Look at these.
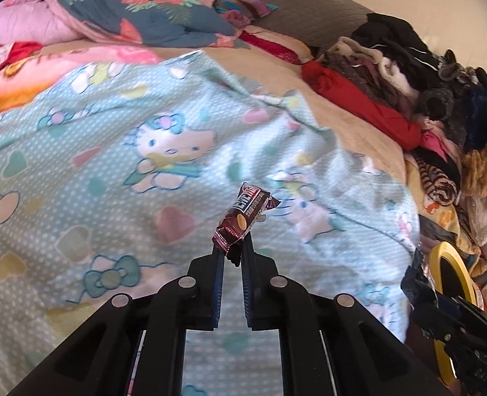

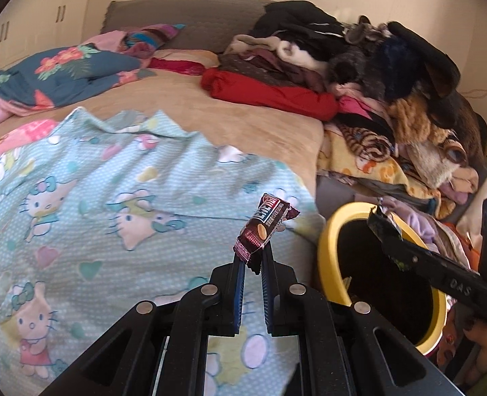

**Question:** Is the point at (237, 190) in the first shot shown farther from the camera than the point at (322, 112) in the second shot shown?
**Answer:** No.

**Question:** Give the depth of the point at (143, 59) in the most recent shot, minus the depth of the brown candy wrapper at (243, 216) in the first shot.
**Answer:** 726 millimetres.

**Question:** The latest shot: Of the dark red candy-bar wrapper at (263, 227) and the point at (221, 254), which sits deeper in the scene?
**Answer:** The point at (221, 254).

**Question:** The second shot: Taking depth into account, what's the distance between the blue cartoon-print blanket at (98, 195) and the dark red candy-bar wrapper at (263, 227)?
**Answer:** Approx. 239 millimetres.

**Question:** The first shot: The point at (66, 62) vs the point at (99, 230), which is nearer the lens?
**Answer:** The point at (99, 230).

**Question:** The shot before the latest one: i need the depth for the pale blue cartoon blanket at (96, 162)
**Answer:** Approx. 147 millimetres.

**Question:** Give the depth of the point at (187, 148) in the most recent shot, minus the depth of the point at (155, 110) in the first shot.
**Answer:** 117 millimetres.

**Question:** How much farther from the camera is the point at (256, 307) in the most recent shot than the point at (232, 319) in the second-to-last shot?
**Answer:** 57 millimetres.

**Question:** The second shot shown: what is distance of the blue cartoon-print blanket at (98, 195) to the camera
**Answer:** Approx. 231 millimetres.

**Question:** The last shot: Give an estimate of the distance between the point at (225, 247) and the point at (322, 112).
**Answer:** Approx. 715 millimetres.

